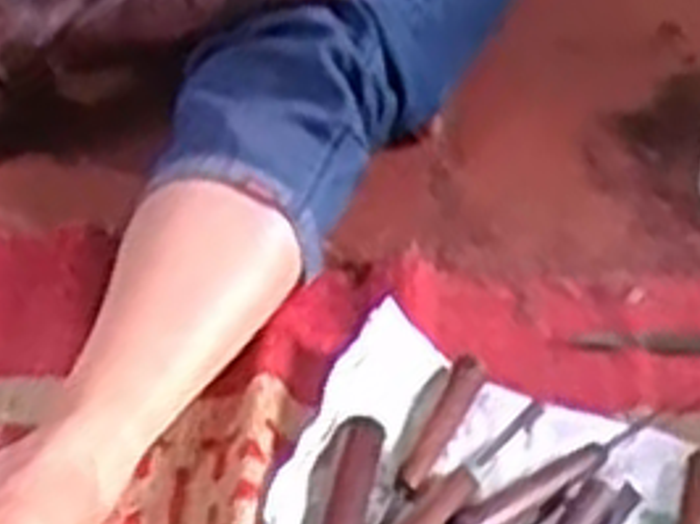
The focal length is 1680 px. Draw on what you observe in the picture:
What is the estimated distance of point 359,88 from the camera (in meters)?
0.979

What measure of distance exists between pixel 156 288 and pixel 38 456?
0.504 feet

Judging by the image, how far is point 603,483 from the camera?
885mm

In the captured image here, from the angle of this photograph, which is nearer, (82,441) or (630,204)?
(82,441)

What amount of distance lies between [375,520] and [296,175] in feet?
0.713

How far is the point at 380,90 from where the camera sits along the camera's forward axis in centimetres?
100.9

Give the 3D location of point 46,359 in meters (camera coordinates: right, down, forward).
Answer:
(-0.165, 0.053, 0.906)

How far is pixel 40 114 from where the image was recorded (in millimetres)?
1072

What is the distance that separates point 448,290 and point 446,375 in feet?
0.306

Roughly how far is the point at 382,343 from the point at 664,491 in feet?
0.538

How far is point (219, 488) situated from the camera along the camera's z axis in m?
0.852

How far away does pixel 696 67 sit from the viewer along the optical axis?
1.239 metres

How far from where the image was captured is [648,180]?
113.7cm

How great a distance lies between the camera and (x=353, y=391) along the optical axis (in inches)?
35.47

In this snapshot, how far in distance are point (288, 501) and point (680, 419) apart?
23.7 centimetres

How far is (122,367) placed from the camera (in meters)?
0.846

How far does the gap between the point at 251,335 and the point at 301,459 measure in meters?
0.092

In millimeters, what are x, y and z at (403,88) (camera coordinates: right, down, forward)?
(33, -106, 1035)

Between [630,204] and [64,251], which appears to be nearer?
[64,251]

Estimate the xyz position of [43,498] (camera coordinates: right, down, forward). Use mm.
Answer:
(-136, 106, 743)

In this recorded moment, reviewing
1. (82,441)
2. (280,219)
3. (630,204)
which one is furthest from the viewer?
(630,204)

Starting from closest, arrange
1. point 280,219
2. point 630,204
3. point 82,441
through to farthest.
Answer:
point 82,441
point 280,219
point 630,204
